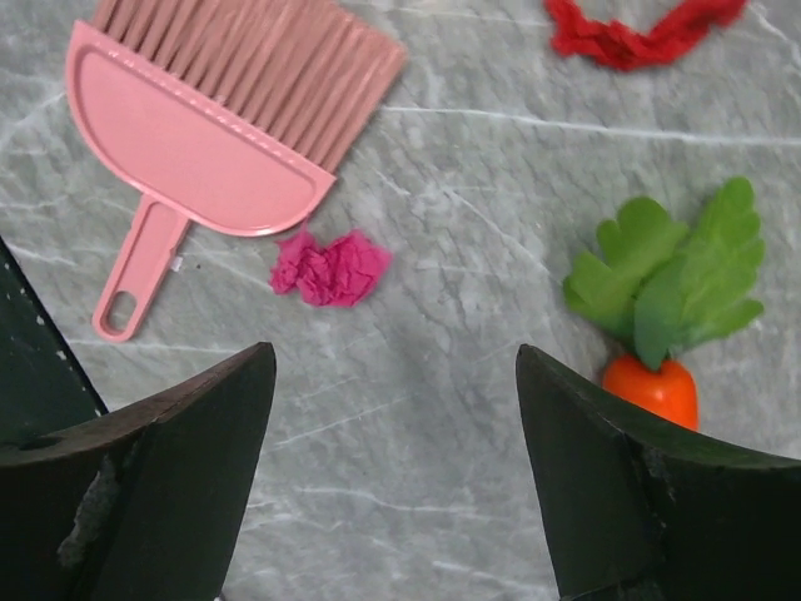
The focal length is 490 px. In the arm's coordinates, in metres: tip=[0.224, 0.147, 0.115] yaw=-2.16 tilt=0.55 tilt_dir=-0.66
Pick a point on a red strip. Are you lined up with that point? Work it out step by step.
Red strip: pixel (616, 46)
Going straight down, the gripper lands at: (391, 268)
Error right in the image ≈ 0.097 m
Error up in the image ≈ 0.100 m
Image right, in the arm's axes = (cos(yaw), sin(yaw)) = (cos(-2.16), sin(-2.16)) = (-0.556, -0.831)
Image up, in the arm's axes = (-sin(yaw), cos(yaw)) = (0.831, -0.556)
Move = error right · image right + error up · image up = 0.097 · (-0.556, -0.831) + 0.100 · (0.831, -0.556) = (0.029, -0.136) m
Goal = tip + move = (0.224, 0.147) + (0.029, -0.136) = (0.253, 0.011) m
Distance to move = √(0.029² + (-0.136)²) = 0.139 m
Lined up (within 0.02 m)? 0.139 ≥ 0.02, so no
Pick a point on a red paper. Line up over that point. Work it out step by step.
Red paper: pixel (338, 274)
Going straight down, the gripper lands at: (391, 268)
Error right in the image ≈ -0.025 m
Error up in the image ≈ 0.000 m
Image right, in the arm's axes = (cos(yaw), sin(yaw)) = (cos(-2.16), sin(-2.16)) = (-0.556, -0.831)
Image up, in the arm's axes = (-sin(yaw), cos(yaw)) = (0.831, -0.556)
Move = error right · image right + error up · image up = -0.025 · (-0.556, -0.831) + 0.000 · (0.831, -0.556) = (0.014, 0.021) m
Goal = tip + move = (0.224, 0.147) + (0.014, 0.021) = (0.238, 0.168) m
Distance to move = √(0.014² + 0.021²) = 0.025 m
Already lined up (within 0.02 m)? 0.025 ≥ 0.02, so no
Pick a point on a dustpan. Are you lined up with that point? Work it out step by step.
Dustpan: pixel (202, 165)
Going straight down, the gripper lands at: (391, 268)
Error right in the image ≈ -0.086 m
Error up in the image ≈ 0.051 m
Image right, in the arm's axes = (cos(yaw), sin(yaw)) = (cos(-2.16), sin(-2.16)) = (-0.556, -0.831)
Image up, in the arm's axes = (-sin(yaw), cos(yaw)) = (0.831, -0.556)
Move = error right · image right + error up · image up = -0.086 · (-0.556, -0.831) + 0.051 · (0.831, -0.556) = (0.090, 0.043) m
Goal = tip + move = (0.224, 0.147) + (0.090, 0.043) = (0.314, 0.190) m
Distance to move = √(0.090² + 0.043²) = 0.100 m
Lined up (within 0.02 m)? 0.100 ≥ 0.02, so no
